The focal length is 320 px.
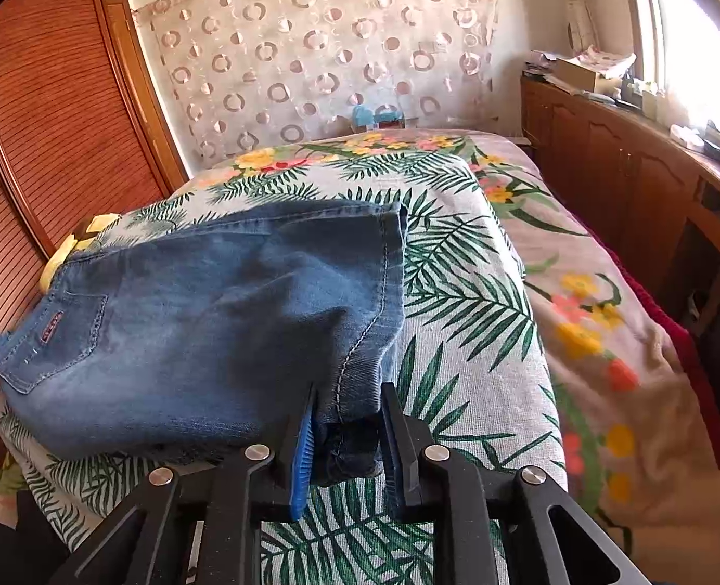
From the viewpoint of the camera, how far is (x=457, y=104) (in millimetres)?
1755

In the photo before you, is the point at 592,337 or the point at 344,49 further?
the point at 344,49

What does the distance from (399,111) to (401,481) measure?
2139 millimetres

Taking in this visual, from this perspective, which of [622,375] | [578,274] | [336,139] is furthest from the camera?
[336,139]

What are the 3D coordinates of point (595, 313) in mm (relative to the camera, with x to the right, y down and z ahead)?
(414, 29, 471)

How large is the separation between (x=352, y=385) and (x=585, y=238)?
734 mm

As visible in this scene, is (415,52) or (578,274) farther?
(415,52)

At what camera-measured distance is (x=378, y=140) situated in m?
1.25

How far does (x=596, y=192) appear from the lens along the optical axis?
3.839 ft

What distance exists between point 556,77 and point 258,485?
201.9 centimetres

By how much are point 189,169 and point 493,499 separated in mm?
2664

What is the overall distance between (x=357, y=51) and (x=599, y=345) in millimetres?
1979

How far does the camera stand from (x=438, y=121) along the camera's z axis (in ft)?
6.06

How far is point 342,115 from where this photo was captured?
1.89 metres

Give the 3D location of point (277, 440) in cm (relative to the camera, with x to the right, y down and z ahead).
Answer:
(-2.2, 3.9, 8.0)

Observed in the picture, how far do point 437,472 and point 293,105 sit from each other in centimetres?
221.1

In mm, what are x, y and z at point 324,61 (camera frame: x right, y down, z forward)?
(-192, -1421, 1651)

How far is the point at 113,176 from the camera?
3.096 feet

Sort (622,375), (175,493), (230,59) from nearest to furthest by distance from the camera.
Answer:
(175,493) → (622,375) → (230,59)

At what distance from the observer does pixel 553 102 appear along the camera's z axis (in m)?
1.32

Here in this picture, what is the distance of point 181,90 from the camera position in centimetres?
172.2

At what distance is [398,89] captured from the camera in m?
1.75
